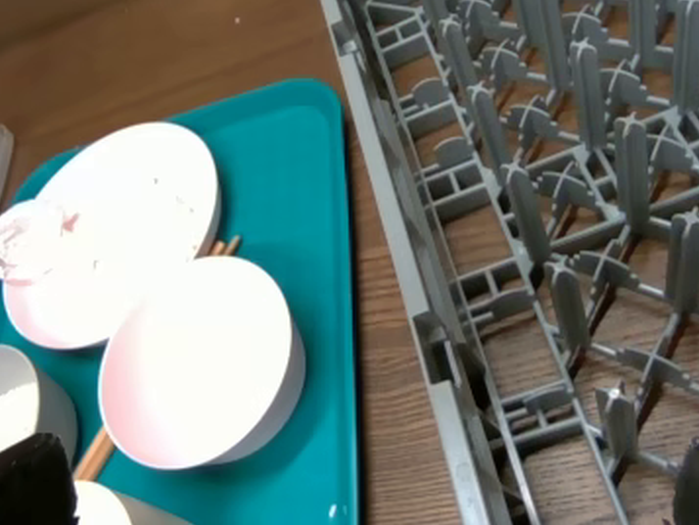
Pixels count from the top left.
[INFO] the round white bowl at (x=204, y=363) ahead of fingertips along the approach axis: 24.2 centimeters
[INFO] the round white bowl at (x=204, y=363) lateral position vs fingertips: Left: 10.1 centimeters
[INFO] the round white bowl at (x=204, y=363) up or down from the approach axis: Down
